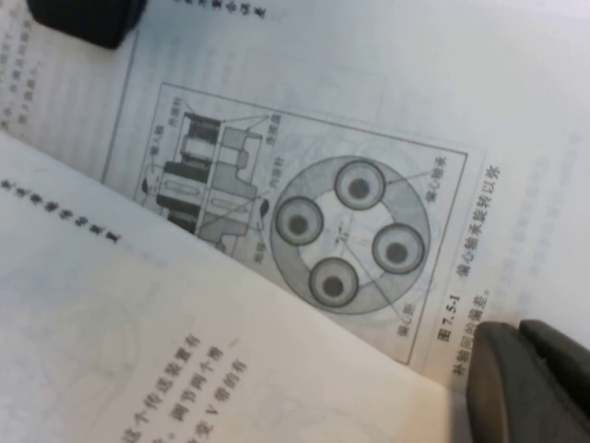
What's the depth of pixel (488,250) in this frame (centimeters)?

roughly 11.3 cm

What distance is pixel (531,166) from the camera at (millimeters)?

roughly 111 mm

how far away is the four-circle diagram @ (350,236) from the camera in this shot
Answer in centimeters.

roughly 11.9 cm

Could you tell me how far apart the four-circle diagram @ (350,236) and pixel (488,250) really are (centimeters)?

roughly 2.8 cm

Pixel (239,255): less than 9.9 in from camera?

yes

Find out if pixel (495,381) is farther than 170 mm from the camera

no

